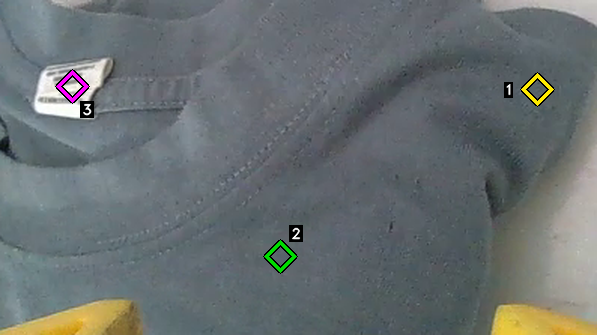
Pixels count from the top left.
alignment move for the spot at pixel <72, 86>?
7.5 centimetres left, 0.0 centimetres up
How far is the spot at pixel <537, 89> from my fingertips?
7.5 centimetres
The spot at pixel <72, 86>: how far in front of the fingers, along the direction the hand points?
9.7 centimetres
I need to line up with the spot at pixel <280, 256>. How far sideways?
0.8 centimetres left
